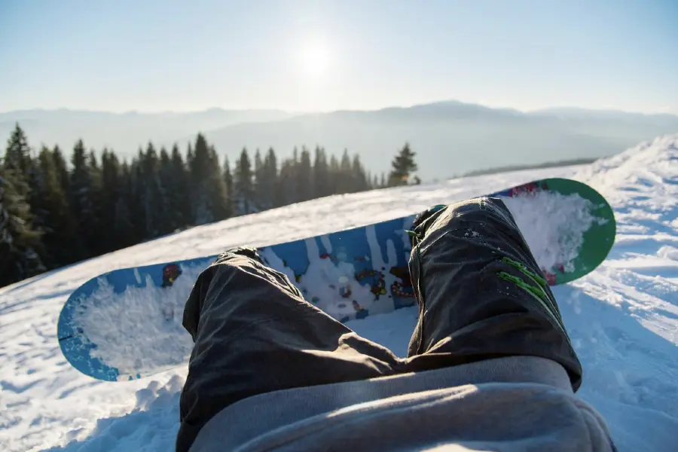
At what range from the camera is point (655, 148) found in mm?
9945

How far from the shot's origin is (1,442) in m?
2.66

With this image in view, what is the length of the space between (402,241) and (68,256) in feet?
94.2

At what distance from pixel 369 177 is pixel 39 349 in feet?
202

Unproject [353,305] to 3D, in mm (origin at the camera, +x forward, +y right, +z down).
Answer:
(3664, 139, 752)

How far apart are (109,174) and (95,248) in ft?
19.8

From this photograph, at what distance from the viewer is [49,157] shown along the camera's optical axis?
88.3 ft

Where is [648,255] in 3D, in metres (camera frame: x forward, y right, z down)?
(4.24, 3.40, 0.33)

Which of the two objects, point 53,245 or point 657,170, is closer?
point 657,170

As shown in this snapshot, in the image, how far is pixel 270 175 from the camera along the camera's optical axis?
47938 mm

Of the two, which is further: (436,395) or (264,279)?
(264,279)

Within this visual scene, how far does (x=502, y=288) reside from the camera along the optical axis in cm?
146

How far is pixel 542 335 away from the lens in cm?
128

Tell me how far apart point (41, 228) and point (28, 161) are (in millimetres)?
5643

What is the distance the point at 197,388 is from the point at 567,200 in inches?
160

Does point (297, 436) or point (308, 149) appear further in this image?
point (308, 149)

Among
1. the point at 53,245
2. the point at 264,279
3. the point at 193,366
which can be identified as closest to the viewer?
the point at 193,366

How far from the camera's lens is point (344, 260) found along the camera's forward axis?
3783 mm

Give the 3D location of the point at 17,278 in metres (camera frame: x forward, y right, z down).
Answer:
(19.72, -16.37, 2.67)

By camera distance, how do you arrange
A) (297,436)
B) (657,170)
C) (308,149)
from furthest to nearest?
(308,149) → (657,170) → (297,436)

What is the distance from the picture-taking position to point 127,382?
3.15 m

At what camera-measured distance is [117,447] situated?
2.42m

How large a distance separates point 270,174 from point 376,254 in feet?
149
